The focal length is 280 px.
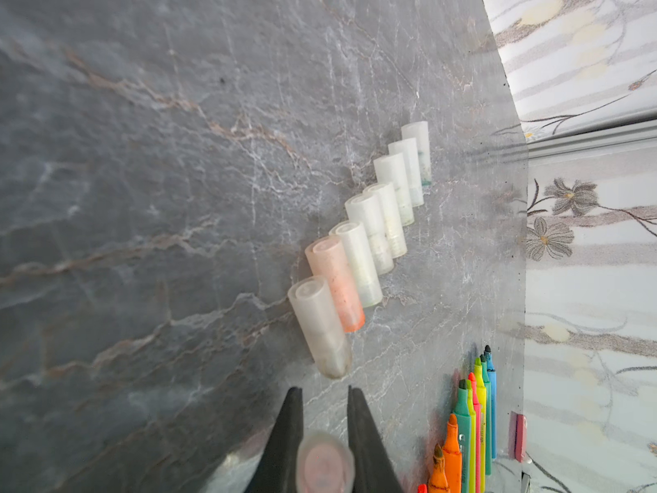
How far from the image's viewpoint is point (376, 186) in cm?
13.7

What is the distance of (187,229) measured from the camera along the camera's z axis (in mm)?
77

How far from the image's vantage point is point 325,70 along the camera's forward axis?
0.390 ft

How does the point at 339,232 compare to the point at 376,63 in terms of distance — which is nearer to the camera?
the point at 339,232

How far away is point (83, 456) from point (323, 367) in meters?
0.070

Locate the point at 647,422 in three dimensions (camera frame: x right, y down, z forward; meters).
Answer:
(0.621, 0.320, 0.541)

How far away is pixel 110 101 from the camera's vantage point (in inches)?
2.51

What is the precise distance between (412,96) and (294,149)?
11.7 centimetres

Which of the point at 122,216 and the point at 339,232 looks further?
the point at 339,232

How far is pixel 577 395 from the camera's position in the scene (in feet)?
1.993

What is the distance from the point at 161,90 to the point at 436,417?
0.838 ft

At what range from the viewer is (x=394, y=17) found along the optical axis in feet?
0.536

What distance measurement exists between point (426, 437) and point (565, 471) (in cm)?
68.7

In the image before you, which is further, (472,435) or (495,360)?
(495,360)

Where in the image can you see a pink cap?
[324,463]

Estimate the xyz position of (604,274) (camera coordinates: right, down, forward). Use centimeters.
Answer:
(59.8, 5.7, 60.0)

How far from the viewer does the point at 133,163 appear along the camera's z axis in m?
0.067

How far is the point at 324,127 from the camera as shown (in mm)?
119
